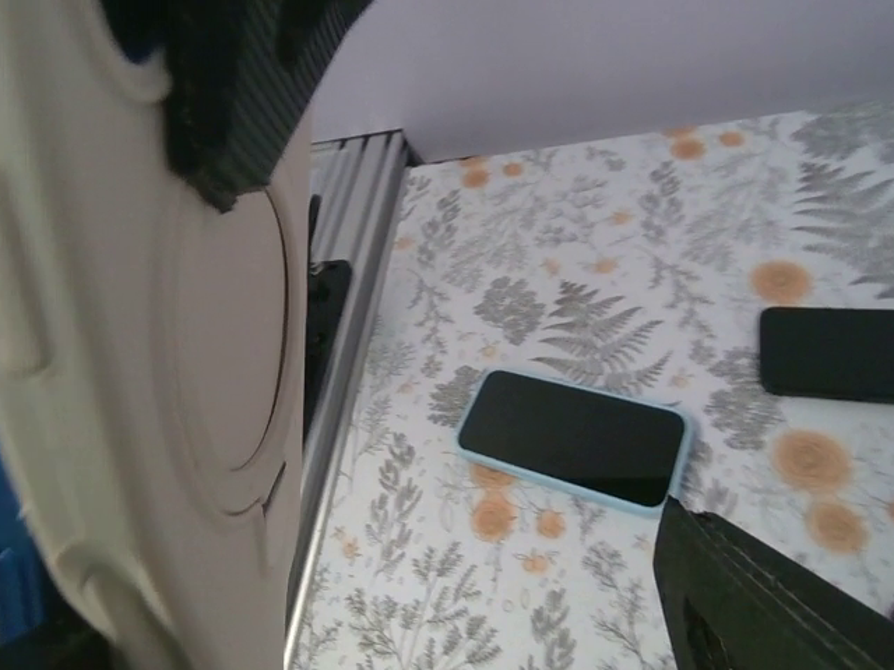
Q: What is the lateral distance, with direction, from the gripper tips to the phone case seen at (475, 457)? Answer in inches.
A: Probably 0.5 in to the right.
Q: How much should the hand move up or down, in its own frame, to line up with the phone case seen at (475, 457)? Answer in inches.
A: You'd move 7.1 in down.
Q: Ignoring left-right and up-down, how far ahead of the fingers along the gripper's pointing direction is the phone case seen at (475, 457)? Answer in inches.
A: Looks like 10.7 in.
